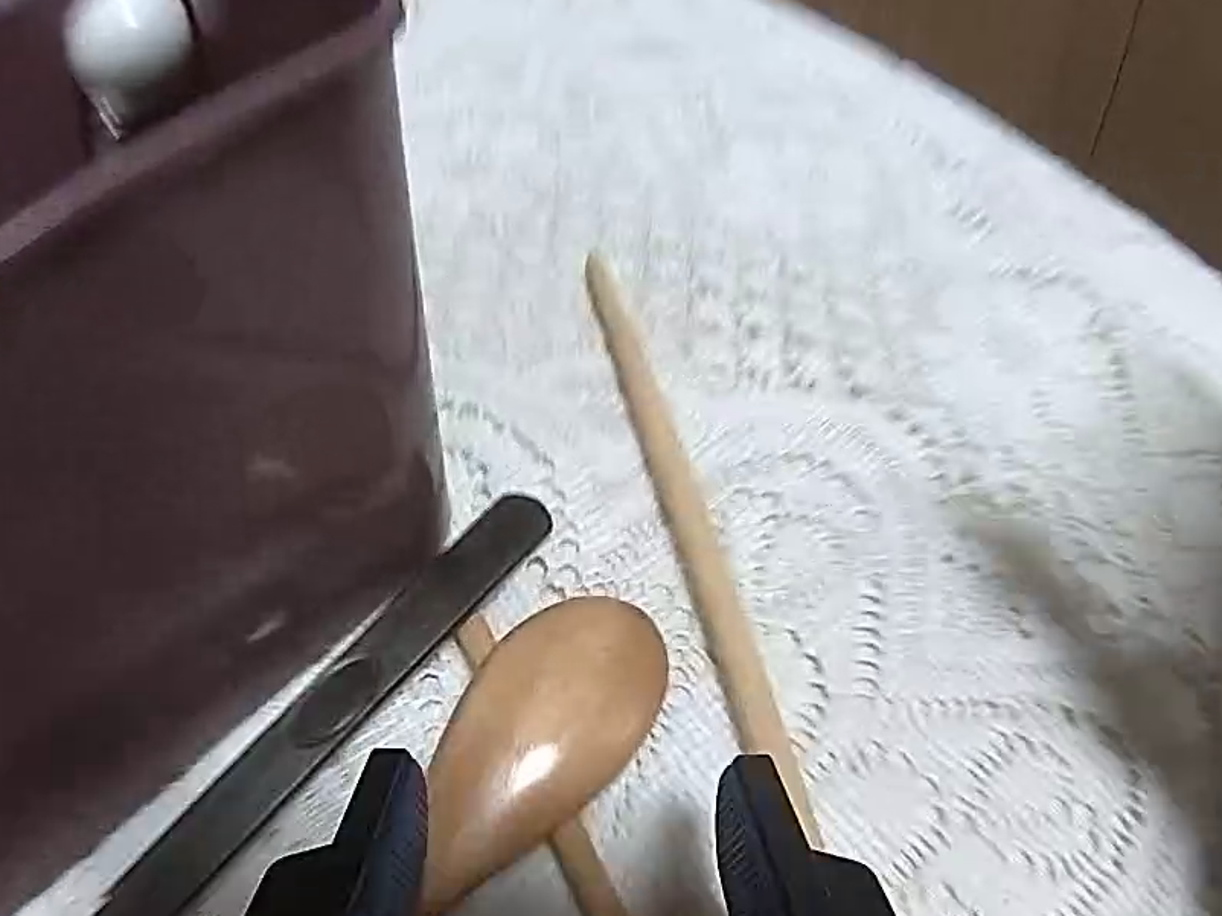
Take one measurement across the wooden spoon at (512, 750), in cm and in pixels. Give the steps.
Real span ≈ 2.6 cm
Edge pixels: (458, 702), (583, 814)
Span in pixels = √((583 - 458)² + (814 - 702)²) = 168 px
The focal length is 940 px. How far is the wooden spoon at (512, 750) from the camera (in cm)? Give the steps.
Distance from the camera = focal length × real span / span in pixels = 940 × 2.6 / 168 = 14.5 cm
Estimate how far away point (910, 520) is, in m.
0.176
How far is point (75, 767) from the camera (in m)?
0.131
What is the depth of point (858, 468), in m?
0.183
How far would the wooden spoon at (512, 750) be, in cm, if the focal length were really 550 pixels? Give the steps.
Distance from the camera = focal length × real span / span in pixels = 550 × 2.6 / 168 = 8.5 cm
